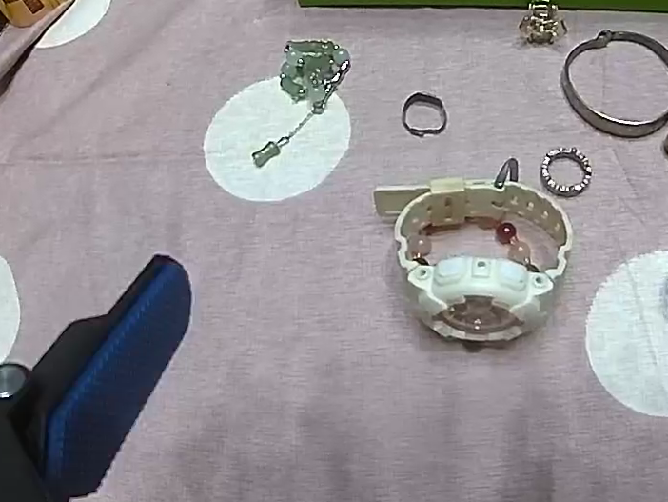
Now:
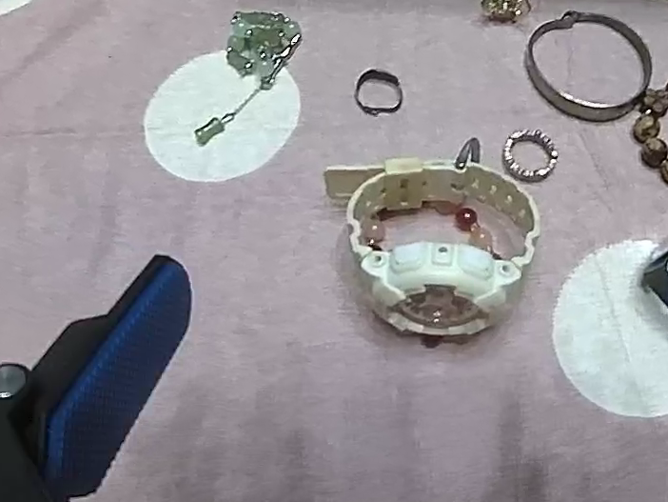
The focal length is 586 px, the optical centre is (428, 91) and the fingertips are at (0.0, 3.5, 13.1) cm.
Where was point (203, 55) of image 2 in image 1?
[258, 82]
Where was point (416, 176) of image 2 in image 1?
[459, 195]
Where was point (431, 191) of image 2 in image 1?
[473, 208]
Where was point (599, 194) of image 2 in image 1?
[631, 208]
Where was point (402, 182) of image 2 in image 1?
[447, 200]
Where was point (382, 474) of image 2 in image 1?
[426, 470]
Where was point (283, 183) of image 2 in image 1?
[336, 201]
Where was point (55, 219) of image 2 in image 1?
[122, 237]
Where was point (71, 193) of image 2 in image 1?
[137, 213]
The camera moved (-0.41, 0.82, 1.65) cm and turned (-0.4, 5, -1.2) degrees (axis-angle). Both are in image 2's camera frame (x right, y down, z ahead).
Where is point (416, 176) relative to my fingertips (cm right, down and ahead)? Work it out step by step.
Match in image 1: (459, 195)
Lens distortion: small
Corrected for the turn = (459, 195) rotated by (0.4, -5, 1.2) degrees = (406, 191)
Disparity in y = 191 − 176 = 15 px
Pixels from centre = 191 − 91 = 100 px
Depth = (focal length × move down − pixels from centre × move ahead) / disparity = (586 × 0.82 − 100 × 1.65) / 15 = (480.52 − 165) / 15 = 315.52 / 15 = 21.0 cm
Right of the camera = (x − centre x) × depth / focal length = (416 − 428) × 21.0 / 586 = -0.4 cm
Down from the camera = (y − centre y) × depth / focal length = (176 − 91) × 21.0 / 586 = 3.0 cm
Offset = (right, down, depth) − fingertips = (-0.4, 3.0, 21.0) − (0.0, 3.5, 13.1) = (-0.4, -0.5, 7.9) cm
Between the fingers? no
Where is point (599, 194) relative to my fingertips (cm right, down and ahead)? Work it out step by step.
Match in image 1: (631, 208)
Lens distortion: too large to triangulate
Depth ≈ 22.7 cm
Right of the camera ≈ 6.9 cm
Down from the camera ≈ 4.2 cm
Offset = (right, down, depth) − fingertips = (6.9, 4.2, 22.7) − (0.0, 3.5, 13.1) = (6.9, 0.7, 9.6) cm
Between the fingers? no
